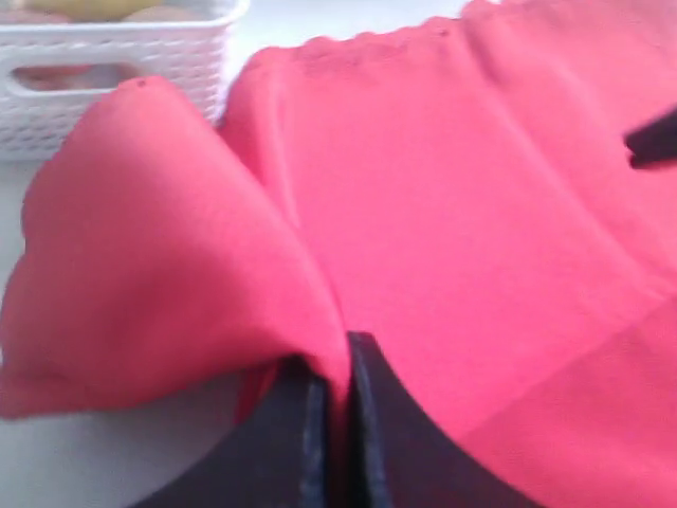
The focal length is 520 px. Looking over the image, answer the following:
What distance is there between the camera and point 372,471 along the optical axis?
0.066 m

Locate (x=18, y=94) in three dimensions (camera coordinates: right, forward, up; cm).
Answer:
(-13.0, 21.5, 5.6)

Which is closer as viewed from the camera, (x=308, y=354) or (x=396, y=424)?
(x=396, y=424)

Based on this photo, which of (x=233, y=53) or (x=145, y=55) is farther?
(x=233, y=53)

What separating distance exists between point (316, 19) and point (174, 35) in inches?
7.61

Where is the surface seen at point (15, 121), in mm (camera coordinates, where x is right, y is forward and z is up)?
(-140, 230, 48)

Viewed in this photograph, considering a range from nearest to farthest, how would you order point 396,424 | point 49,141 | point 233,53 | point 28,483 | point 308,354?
point 396,424 → point 308,354 → point 28,483 → point 49,141 → point 233,53

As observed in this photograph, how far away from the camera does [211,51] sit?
22.0 cm

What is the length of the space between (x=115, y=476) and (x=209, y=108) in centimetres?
16.6

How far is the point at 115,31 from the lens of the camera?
19.5 centimetres

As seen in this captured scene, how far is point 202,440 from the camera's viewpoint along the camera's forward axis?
22.3 centimetres

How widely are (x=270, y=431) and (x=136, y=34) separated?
174 millimetres

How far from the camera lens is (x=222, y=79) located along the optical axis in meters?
0.245

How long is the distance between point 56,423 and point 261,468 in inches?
7.47

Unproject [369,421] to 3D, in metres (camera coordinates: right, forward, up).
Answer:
(0.005, 0.079, -0.029)

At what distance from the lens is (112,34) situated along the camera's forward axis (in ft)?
0.644

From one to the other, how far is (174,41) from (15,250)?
4.84 inches

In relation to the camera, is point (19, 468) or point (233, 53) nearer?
point (19, 468)

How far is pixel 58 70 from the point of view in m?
0.216

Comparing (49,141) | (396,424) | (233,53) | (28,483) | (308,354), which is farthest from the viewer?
(233,53)

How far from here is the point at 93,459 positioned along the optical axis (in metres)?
0.212

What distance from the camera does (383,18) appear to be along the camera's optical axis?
39.0cm
